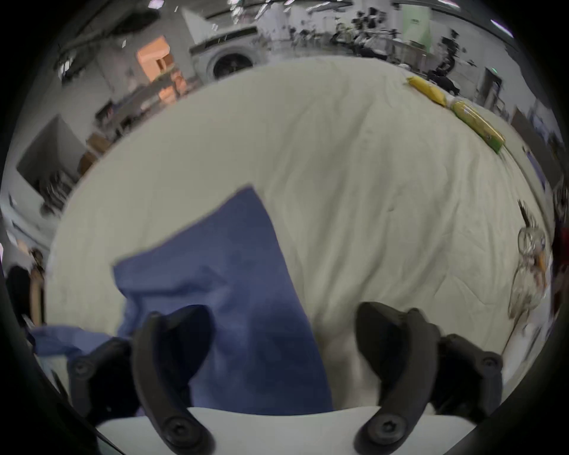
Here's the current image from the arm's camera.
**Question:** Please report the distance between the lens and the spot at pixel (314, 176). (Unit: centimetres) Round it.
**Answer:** 13

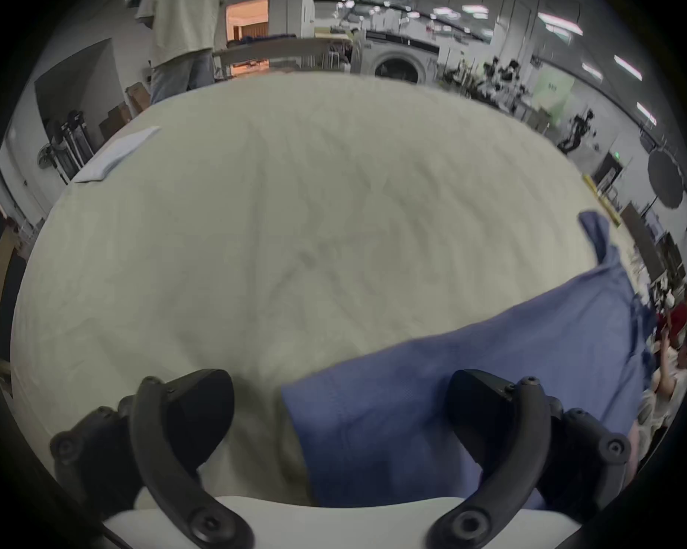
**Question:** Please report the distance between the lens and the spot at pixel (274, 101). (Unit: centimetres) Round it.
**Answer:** 27

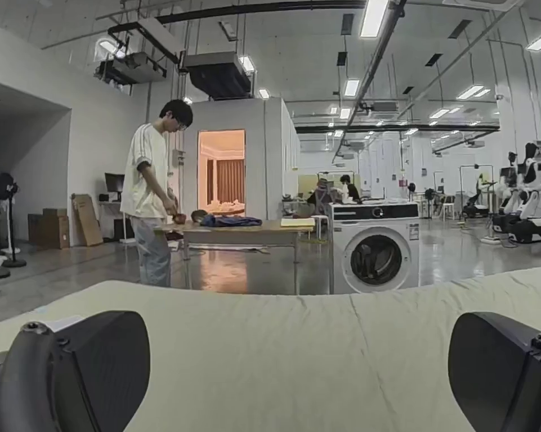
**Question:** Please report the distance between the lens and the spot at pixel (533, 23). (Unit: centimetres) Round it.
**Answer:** 523

